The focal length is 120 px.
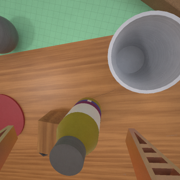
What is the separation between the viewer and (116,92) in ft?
0.691

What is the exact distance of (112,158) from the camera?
234 mm

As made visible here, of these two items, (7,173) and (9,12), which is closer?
(9,12)

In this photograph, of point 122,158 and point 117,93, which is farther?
point 122,158

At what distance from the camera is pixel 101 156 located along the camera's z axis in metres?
0.236

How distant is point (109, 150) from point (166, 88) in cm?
16.7

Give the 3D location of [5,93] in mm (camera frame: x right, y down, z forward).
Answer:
(-168, 8, 240)

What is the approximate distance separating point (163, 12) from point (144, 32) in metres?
0.038

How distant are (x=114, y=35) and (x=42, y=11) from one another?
0.160m

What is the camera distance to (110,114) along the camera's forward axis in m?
0.219

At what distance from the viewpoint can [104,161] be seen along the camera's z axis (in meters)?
0.237

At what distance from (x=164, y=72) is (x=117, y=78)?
0.052m

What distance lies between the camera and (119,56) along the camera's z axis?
19.6cm

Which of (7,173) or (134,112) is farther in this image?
(7,173)

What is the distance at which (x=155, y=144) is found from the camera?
8.58 inches

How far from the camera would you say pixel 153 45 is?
15.3 cm

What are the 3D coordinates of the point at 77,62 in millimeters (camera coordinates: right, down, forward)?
(-21, -47, 210)

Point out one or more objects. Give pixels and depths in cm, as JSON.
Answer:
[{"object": "block", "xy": [48, 131], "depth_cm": 18.8}, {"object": "bottle", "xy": [76, 137], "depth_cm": 11.6}, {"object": "cup", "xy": [151, 52], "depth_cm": 16.6}, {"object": "coaster", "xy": [2, 113], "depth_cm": 24.5}]
